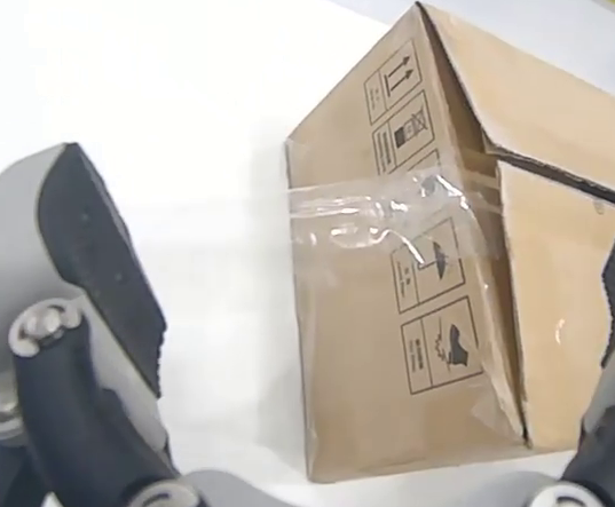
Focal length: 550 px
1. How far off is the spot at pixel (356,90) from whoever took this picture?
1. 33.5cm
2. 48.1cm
1
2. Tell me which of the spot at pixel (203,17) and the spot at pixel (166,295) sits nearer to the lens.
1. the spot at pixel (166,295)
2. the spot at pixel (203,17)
1
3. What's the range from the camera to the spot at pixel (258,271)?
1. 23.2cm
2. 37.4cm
2
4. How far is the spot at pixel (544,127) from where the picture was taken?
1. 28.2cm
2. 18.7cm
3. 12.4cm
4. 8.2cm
1
